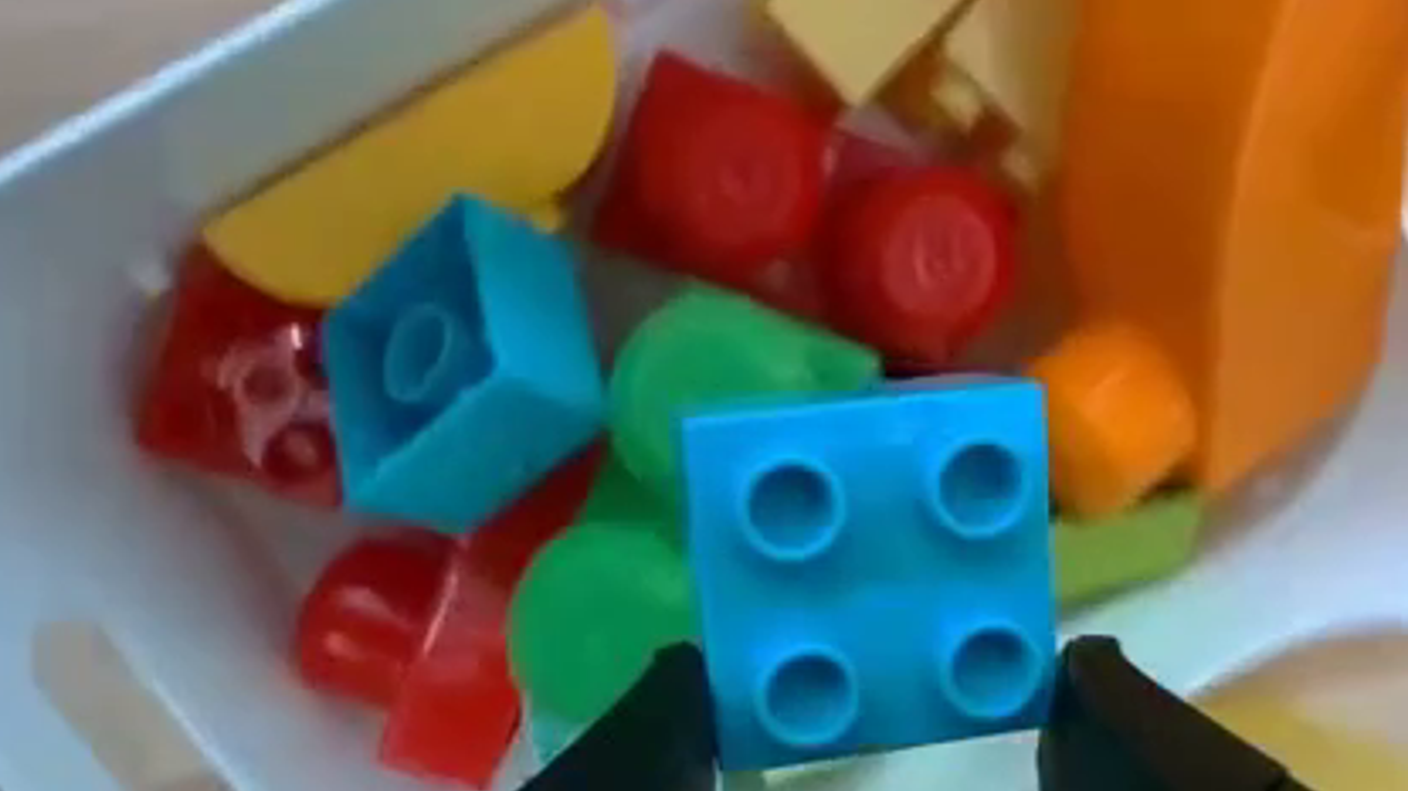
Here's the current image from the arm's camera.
Q1. Roughly how far is the red two-stud block at pixel (x=398, y=643) from the blue block at pixel (x=866, y=497) in the actual scene?
A1. Approximately 0.104 m

Q2. Quick check: width of the blue block at pixel (x=866, y=497)?
A2. Approximately 0.030 m

Q3. Which lies at a shorter distance from the camera: the red two-stud block at pixel (x=398, y=643) or the blue block at pixel (x=866, y=497)?
A3. The blue block

